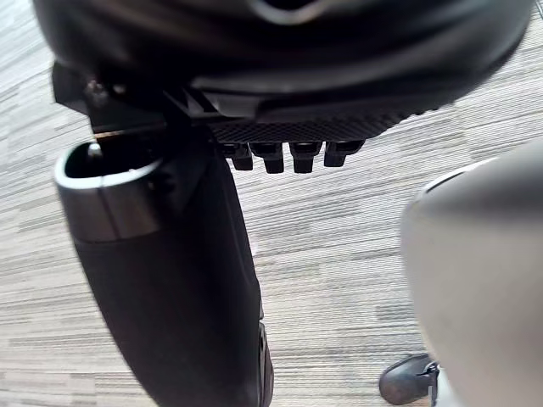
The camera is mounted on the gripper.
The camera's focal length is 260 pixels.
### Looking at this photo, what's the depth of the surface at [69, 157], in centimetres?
5.0

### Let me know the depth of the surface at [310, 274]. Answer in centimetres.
63.1

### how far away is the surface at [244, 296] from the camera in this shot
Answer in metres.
0.077

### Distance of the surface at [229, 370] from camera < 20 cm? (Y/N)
Y.

